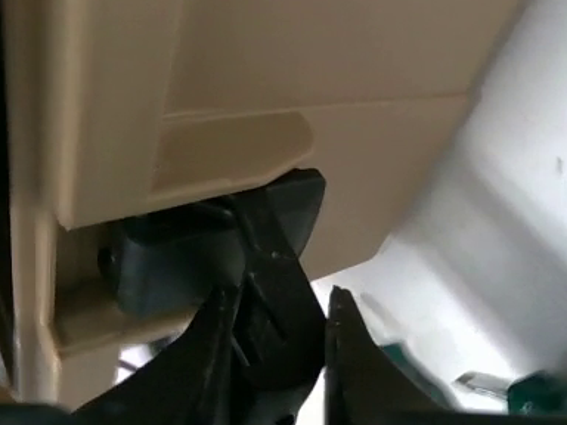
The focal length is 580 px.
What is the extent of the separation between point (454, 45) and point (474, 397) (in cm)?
16.0

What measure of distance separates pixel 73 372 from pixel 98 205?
0.06m

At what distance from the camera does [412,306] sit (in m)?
0.28

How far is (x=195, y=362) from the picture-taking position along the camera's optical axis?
10.0cm

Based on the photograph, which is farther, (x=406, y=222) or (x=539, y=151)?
(x=406, y=222)

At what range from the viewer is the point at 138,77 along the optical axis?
115 millimetres

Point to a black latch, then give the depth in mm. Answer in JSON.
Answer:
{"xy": [262, 248], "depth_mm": 146}

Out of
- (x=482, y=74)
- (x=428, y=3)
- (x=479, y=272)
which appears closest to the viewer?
(x=428, y=3)

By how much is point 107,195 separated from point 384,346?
0.233ft

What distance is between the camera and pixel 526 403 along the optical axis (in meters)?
0.21

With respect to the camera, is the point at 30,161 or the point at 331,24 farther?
the point at 331,24

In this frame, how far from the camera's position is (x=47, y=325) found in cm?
16.1

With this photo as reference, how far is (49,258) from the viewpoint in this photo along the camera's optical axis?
14.9 centimetres

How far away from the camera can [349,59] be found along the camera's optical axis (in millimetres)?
170

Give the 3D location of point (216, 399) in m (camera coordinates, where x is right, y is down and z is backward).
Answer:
(-0.012, 0.035, -0.106)

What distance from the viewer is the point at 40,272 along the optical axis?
0.499 ft

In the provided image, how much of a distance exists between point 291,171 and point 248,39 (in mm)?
43

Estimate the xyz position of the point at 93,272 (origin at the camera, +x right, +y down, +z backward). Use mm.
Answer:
(-54, 17, -167)
